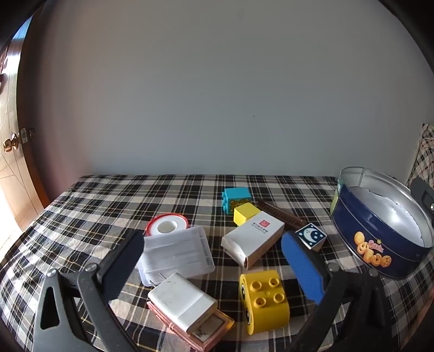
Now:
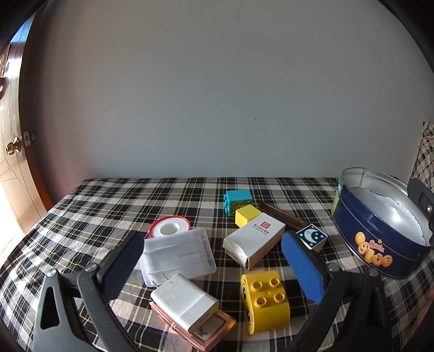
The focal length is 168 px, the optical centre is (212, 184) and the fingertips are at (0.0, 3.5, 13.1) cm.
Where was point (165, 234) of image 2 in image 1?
[163, 232]
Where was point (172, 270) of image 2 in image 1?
[169, 269]
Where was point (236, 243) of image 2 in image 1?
[234, 242]
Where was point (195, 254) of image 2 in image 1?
[193, 253]
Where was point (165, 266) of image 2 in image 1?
[162, 265]
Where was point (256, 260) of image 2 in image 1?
[255, 259]
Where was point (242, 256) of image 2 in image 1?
[241, 255]
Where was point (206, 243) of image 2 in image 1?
[204, 242]
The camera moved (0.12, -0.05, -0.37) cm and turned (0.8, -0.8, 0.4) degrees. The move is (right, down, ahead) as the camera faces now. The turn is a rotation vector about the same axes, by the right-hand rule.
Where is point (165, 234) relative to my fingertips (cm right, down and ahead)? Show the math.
Match in image 1: (163, 232)
Lens distortion: small
With the camera's turn undone = (163, 232) rotated by (-0.8, 0.8, -0.4) degrees = (166, 235)
Parallax in x = 166 − 165 = 1 px, too small to triangulate
Depth by eye ≈ 20.7 cm
Right of the camera ≈ -6.2 cm
Down from the camera ≈ 6.6 cm
Offset = (right, down, depth) − fingertips = (-6.2, 6.6, 20.7) − (0.0, 3.5, 13.1) = (-6.2, 3.1, 7.6) cm
Would the fingertips close on that exact spot? no
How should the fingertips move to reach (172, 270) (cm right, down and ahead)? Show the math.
Match in image 1: (169, 269)
Lens distortion: too large to triangulate
Depth by eye ≈ 15.6 cm
Right of the camera ≈ -4.3 cm
Down from the camera ≈ 9.0 cm
Offset = (right, down, depth) − fingertips = (-4.3, 9.0, 15.6) − (0.0, 3.5, 13.1) = (-4.3, 5.5, 2.5) cm
Would the fingertips close on that exact spot? no
